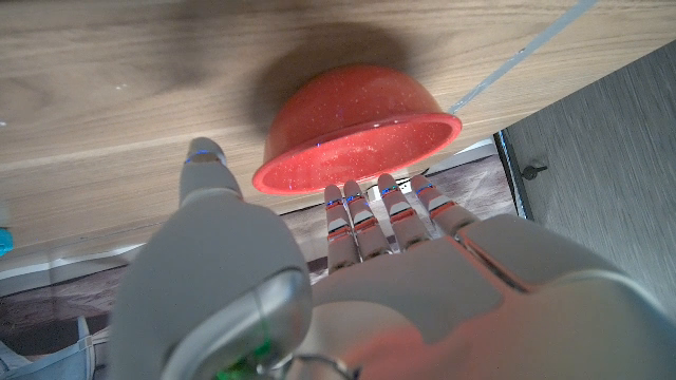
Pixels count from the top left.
What's the as-the-crow-flies distance from the spot at x=116, y=89 to the bowl at x=359, y=126 in inches? No need to be exact. Spell it out. Answer: Five inches
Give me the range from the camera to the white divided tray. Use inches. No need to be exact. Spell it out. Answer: White divided tray not found
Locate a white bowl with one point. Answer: No white bowl in this image
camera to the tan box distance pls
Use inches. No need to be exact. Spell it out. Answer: Can't see any tan box
